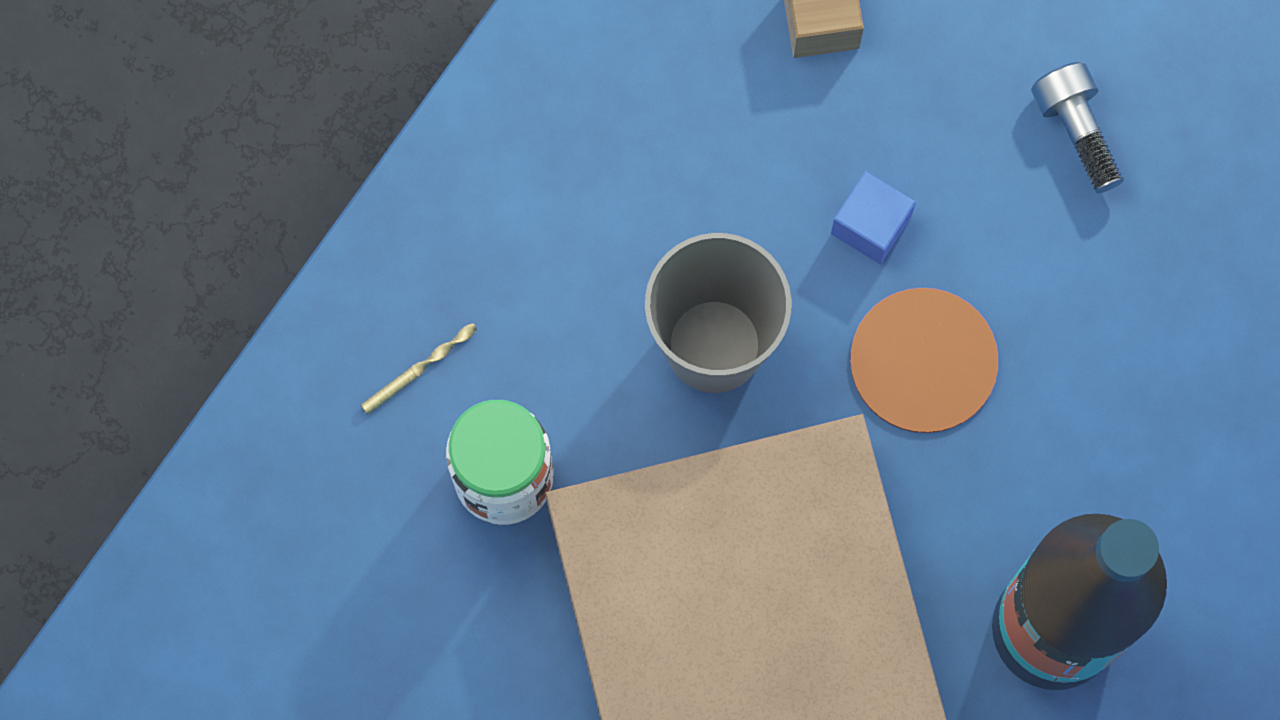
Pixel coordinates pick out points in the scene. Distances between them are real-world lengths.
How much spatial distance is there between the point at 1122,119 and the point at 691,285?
30.1cm

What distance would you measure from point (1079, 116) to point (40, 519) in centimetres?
125.2

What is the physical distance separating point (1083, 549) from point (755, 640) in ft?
0.794

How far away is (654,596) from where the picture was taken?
1.816 m

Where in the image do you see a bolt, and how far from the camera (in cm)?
(1078,120), 191.7 cm

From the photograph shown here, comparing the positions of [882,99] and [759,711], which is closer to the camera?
[759,711]

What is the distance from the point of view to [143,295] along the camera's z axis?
2.862 m

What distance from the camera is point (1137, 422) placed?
6.245 ft

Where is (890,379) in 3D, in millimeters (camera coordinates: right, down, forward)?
(155, 12, 1906)

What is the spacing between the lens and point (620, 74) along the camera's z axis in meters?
1.954

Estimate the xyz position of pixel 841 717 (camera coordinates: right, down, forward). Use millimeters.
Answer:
(118, 209, 1800)

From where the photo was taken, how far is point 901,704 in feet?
5.912

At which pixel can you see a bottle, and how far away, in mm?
[1080,600], 1654 mm

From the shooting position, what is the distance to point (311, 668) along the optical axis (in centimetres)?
187.1

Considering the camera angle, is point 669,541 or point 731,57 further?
point 731,57

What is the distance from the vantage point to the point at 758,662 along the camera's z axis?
71.17 inches

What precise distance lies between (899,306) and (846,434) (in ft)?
0.383

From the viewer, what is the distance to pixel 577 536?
5.986 feet
